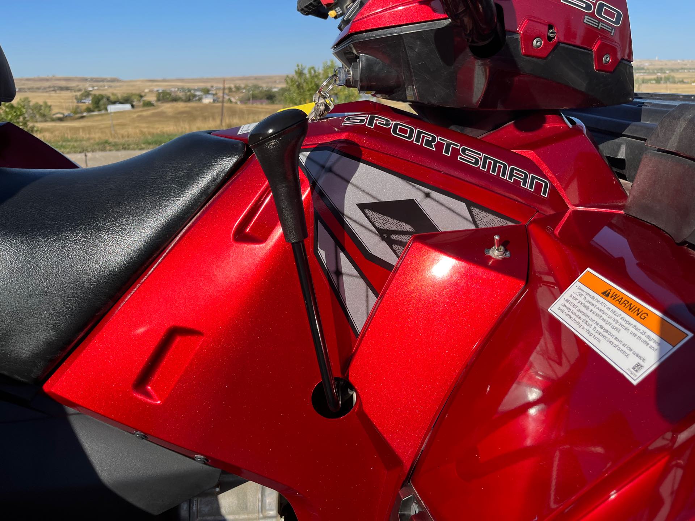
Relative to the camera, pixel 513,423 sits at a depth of 60.6 centimetres.
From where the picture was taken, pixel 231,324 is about 68.1 centimetres away.
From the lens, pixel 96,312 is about 69.2 centimetres away.
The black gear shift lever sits 63.0 centimetres from the camera.
